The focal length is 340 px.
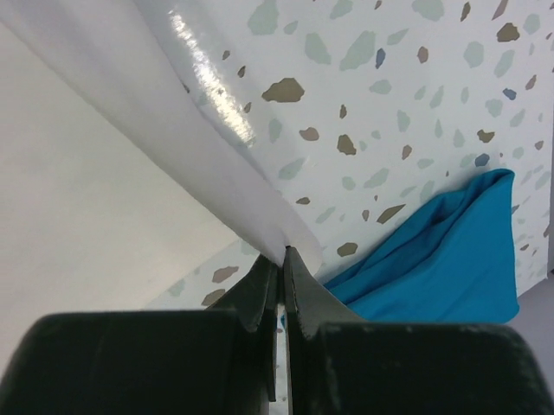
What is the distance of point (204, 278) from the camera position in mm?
245

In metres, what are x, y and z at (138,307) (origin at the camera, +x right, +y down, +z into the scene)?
(-0.102, 0.066, 0.238)

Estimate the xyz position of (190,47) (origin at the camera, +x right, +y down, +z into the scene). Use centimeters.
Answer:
(-4.6, -8.3, 16.8)

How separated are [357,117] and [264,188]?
76mm

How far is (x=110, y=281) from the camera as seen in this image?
21.9 centimetres

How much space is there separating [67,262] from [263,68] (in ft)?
0.532

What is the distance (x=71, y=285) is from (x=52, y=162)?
8.2 cm

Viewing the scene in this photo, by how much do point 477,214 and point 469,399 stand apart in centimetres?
27.5

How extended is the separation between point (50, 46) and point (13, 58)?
17 millimetres

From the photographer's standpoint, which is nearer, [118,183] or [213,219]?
[118,183]

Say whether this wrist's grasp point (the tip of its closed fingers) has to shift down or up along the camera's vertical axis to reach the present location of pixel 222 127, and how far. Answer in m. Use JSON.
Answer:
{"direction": "up", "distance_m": 0.067}

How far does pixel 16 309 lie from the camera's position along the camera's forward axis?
0.207m

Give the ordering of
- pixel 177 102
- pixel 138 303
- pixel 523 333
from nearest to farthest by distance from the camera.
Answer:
pixel 177 102
pixel 138 303
pixel 523 333

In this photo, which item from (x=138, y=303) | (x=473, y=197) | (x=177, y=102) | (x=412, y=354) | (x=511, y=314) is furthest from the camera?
(x=511, y=314)

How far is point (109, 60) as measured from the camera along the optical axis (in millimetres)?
157

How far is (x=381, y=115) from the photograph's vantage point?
0.743ft

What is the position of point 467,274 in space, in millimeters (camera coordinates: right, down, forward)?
(175, 59, 323)

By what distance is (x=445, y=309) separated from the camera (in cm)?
34.7

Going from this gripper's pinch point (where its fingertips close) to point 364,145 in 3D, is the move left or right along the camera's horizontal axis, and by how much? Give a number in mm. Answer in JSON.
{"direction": "right", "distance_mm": 57}

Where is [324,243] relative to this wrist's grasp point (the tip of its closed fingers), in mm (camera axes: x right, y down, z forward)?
(33, 6, 118)

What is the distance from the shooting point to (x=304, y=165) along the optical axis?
22.5 centimetres

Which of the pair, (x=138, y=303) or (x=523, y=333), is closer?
(x=138, y=303)

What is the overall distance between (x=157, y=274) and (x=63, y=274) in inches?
2.14

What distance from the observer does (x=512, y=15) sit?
0.222 metres

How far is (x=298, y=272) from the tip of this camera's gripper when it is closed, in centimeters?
4.1

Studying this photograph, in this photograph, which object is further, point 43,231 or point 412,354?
point 43,231

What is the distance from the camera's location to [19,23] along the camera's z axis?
0.140 m
